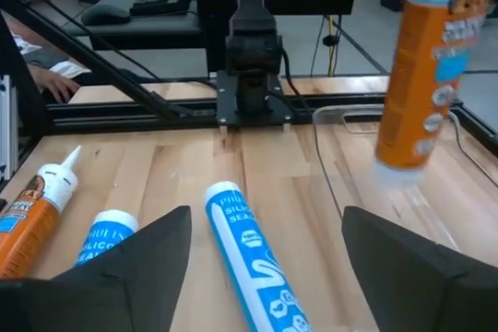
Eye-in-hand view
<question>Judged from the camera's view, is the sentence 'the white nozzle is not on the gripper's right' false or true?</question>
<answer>true</answer>
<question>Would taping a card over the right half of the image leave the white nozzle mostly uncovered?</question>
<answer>yes</answer>
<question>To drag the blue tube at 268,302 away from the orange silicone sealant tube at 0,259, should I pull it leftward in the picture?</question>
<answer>no</answer>
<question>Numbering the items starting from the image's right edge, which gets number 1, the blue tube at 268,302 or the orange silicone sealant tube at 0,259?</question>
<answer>the blue tube</answer>
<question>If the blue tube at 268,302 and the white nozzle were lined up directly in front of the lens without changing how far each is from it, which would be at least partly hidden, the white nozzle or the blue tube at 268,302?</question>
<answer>the white nozzle</answer>
